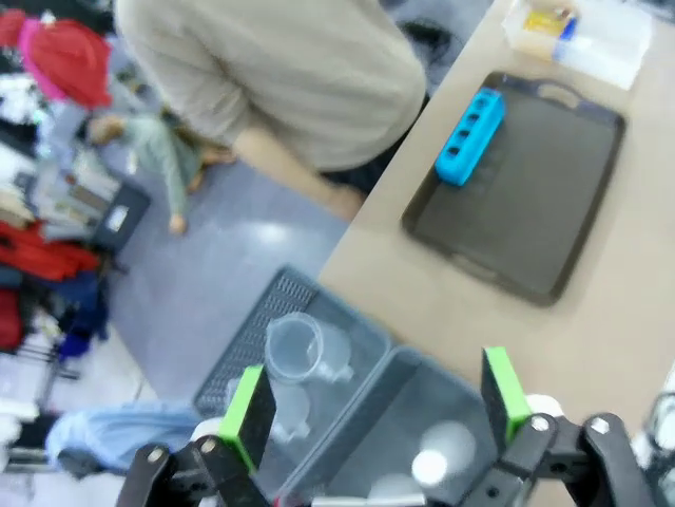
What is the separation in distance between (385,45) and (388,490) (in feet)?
2.394

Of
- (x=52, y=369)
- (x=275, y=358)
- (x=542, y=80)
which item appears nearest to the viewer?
(x=275, y=358)

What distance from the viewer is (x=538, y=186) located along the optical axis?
568mm

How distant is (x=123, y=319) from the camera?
92.52 inches

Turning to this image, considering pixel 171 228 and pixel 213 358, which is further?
pixel 171 228

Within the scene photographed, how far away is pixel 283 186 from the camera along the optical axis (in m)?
2.065

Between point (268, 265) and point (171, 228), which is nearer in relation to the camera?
point (268, 265)

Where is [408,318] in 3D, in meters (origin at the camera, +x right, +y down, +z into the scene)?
(0.110, 0.094, 0.603)

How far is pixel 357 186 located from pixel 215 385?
53.1 centimetres

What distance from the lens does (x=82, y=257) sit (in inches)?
88.22

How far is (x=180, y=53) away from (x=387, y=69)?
36.7 centimetres

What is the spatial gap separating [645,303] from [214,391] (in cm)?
70.7

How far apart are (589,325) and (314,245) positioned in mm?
1467

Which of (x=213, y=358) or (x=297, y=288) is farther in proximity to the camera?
(x=213, y=358)

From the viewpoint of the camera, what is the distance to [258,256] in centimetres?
198.0

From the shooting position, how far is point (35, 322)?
7.814 feet

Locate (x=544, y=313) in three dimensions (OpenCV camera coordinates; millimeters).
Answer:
(305, 80, 512)

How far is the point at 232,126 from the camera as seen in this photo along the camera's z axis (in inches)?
24.76

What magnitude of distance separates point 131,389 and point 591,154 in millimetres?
2576

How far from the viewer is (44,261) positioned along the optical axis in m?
1.973

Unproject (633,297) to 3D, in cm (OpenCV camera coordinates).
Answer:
(44.1, 5.7, 45.5)

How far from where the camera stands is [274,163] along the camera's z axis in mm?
730

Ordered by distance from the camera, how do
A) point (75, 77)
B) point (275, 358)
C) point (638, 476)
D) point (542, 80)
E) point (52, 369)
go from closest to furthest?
point (638, 476) < point (275, 358) < point (542, 80) < point (75, 77) < point (52, 369)
